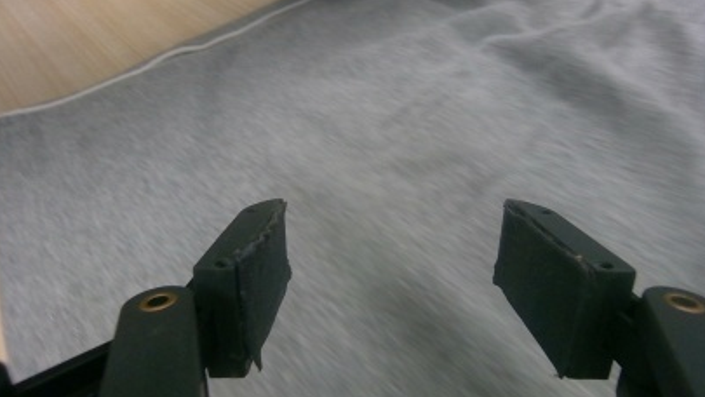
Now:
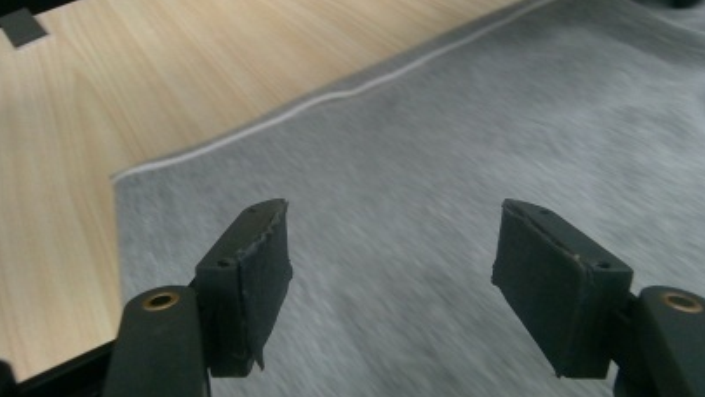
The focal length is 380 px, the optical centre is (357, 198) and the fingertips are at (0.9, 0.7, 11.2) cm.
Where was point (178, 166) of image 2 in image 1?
[48, 111]
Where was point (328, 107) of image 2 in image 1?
[182, 59]
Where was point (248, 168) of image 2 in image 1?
[109, 106]
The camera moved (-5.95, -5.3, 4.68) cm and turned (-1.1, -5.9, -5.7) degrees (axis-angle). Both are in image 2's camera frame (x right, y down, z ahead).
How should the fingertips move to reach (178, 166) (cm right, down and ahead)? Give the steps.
Same point in image 1: (48, 111)
Lens distortion: small
With the camera's turn undone = (48, 111) rotated by (1.1, 5.9, 5.7) degrees = (116, 83)
Shift in y = 83 - 166 = -83 px
Pixels from centre = 83 - 198 = -115 px
Depth = (focal length * move down - pixels from centre * move ahead) / shift = (380 * (-5.3) - (-115) * 4.68) / (-83) = (-2014 - (-538.2)) / (-83) = -1475.8 / (-83) = 17.8 cm
Right of the camera = (x - centre x) * depth / focal length = (178 - 357) * 17.8 / 380 = -8.4 cm
Down from the camera = (y - centre y) * depth / focal length = (166 - 198) * 17.8 / 380 = -1.5 cm
From the fingertips = (right, down, depth) - fingertips = (-8.4, -1.5, 17.8) - (0.9, 0.7, 11.2) = (-9.3, -2.2, 6.6) cm
Is that point where the fingertips would close? no
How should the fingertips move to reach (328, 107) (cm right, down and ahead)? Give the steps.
Same point in image 1: (182, 59)
Lens distortion: small
With the camera's turn undone = (182, 59) rotated by (1.1, 5.9, 5.7) degrees = (241, 42)
Shift in x = 241 - 328 = -87 px
Pixels from centre = 241 - 357 = -116 px
Depth = (focal length * move right - pixels from centre * move ahead) / shift = (380 * (-5.95) - (-116) * 4.68) / (-87) = (-2261 - (-542.88)) / (-87) = -1718.12 / (-87) = 19.7 cm
Right of the camera = (x - centre x) * depth / focal length = (328 - 357) * 19.7 / 380 = -1.5 cm
Down from the camera = (y - centre y) * depth / focal length = (107 - 198) * 19.7 / 380 = -4.7 cm
From the fingertips = (right, down, depth) - fingertips = (-1.5, -4.7, 19.7) - (0.9, 0.7, 11.2) = (-2.4, -5.4, 8.5) cm
Is that point where the fingertips would close? no
